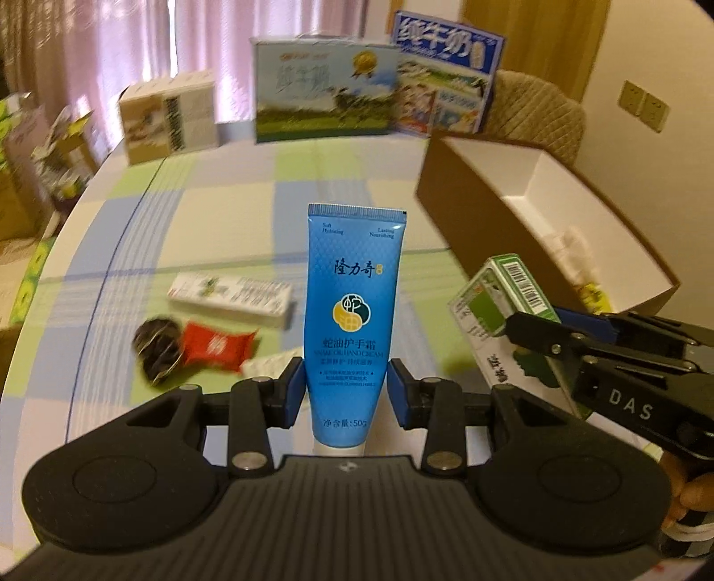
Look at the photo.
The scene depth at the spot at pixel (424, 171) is 45.9 cm.
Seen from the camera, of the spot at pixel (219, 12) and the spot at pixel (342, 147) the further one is the spot at pixel (219, 12).
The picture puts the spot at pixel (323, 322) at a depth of 14.5 cm.
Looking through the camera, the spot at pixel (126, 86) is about 105.9 cm away.
